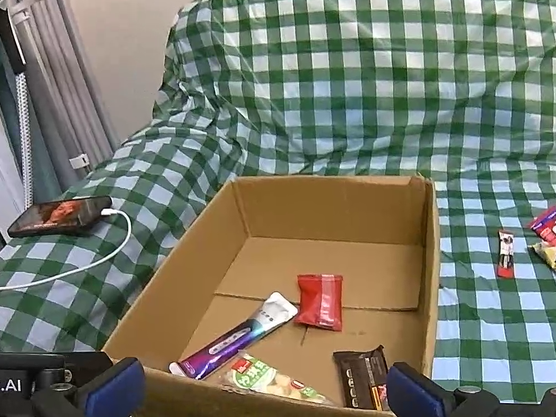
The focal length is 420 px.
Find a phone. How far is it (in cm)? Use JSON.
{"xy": [62, 215], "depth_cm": 51.1}
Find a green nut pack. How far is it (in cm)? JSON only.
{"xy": [270, 379], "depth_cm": 38.0}
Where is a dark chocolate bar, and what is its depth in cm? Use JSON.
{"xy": [362, 377], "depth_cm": 37.3}
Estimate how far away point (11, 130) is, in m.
0.884
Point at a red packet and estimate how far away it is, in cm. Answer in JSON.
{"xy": [320, 301], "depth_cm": 47.4}
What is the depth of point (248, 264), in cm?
57.6
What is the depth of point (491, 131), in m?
0.660
